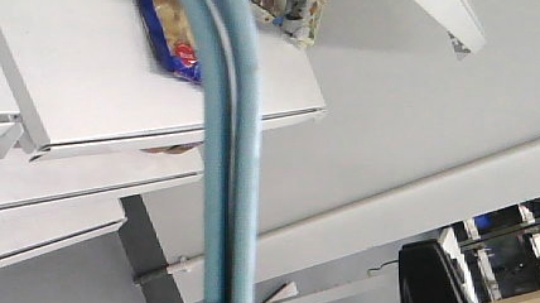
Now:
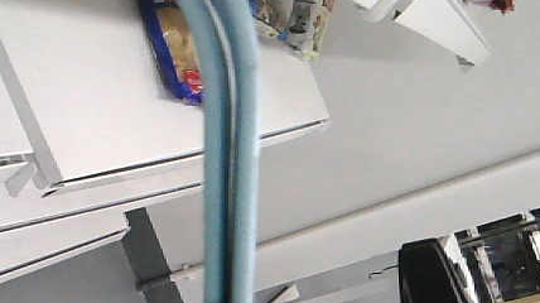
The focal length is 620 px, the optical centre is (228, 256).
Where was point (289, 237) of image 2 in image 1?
[286, 229]
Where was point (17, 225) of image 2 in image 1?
[10, 205]
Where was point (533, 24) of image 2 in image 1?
[529, 13]
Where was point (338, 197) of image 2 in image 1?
[335, 188]
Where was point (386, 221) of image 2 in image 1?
[383, 212]
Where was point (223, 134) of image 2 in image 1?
moved
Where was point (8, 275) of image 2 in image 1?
[3, 261]
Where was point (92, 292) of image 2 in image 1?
[89, 283]
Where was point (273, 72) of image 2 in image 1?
[268, 56]
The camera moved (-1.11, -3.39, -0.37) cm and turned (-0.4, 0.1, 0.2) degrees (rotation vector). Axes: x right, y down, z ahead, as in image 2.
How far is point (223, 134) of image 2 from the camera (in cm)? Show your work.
In image 1: it moved, so can't triangulate
Estimated depth ≈ 11.5 cm
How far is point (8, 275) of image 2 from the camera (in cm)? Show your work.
In image 1: (3, 261)
Lens distortion: small
Corrected for the turn = (3, 261) rotated by (0.4, -0.1, -0.2) degrees = (2, 257)
Disparity in y = 257 - 275 = -18 px
Pixels from centre = 257 - 256 = 1 px
Depth = (focal length × move down - pixels from centre × move ahead) / disparity = (620 × (-3.39) - 1 × (-0.37)) / (-18) = (-2101.8 - (-0.37)) / (-18) = -2101.43 / (-18) = 116.7 cm
